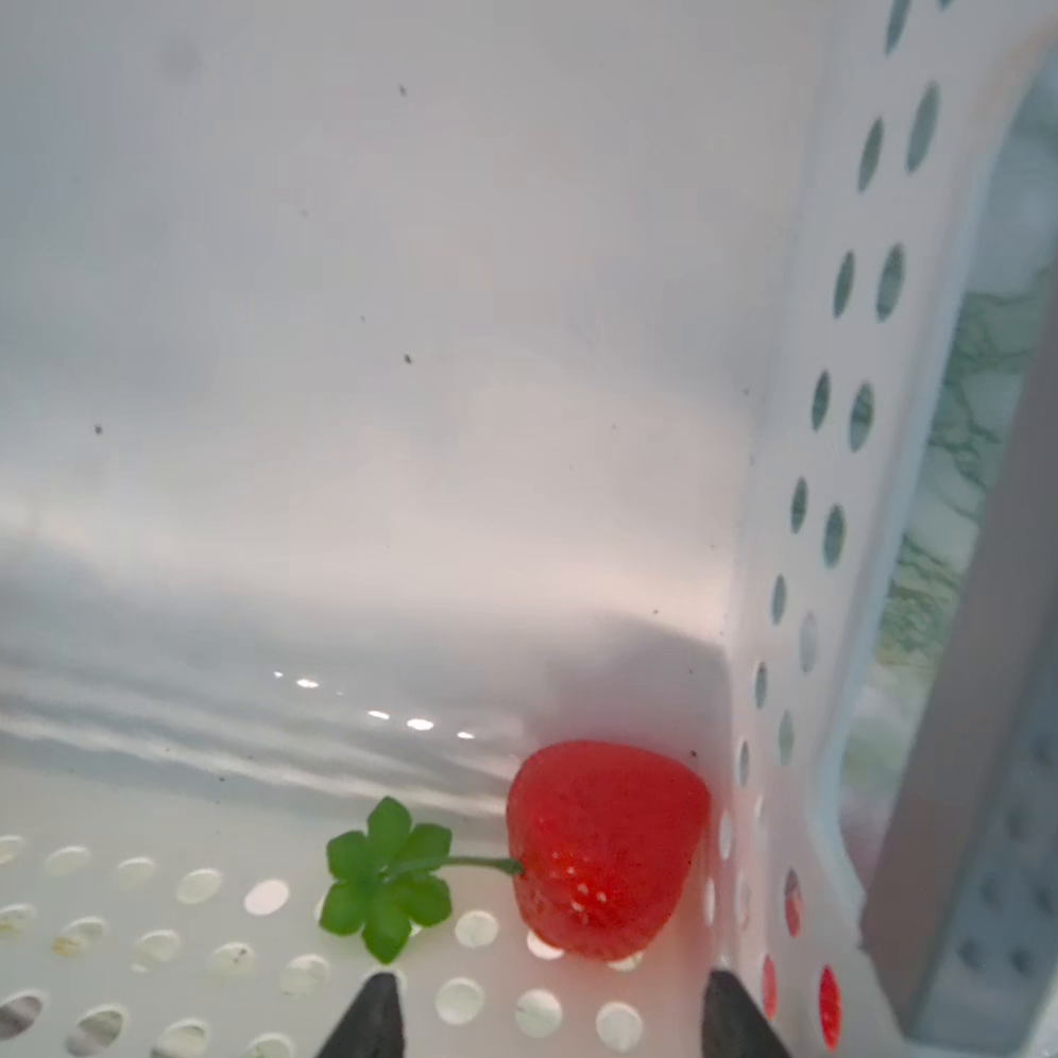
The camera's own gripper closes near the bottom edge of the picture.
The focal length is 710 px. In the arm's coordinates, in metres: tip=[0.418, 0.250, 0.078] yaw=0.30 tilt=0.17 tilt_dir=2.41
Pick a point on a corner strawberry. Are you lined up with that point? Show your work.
Corner strawberry: at (612, 843)
Spot straight below the gripper: (544, 814)
Offset right in the image ≈ 0.013 m
Offset up in the image ≈ -0.004 m
Image right, in the arm's axes = (cos(yaw), sin(yaw)) = (cos(0.30), sin(0.30)) = (0.955, 0.296)
Image up, in the arm's axes = (-sin(yaw), cos(yaw)) = (-0.296, 0.955)
Move = offset right × image right + offset up × image up = 0.013 × (0.955, 0.296) + (-0.004) × (-0.296, 0.955) = (0.014, 0.000) m
Target = tip + move = (0.418, 0.250) + (0.014, 0.000) = (0.432, 0.250) m
Distance to move = √(0.014² + 0.000²) = 0.014 m
Lined up (within 0.02 m)? 0.014 < 0.02, so yes
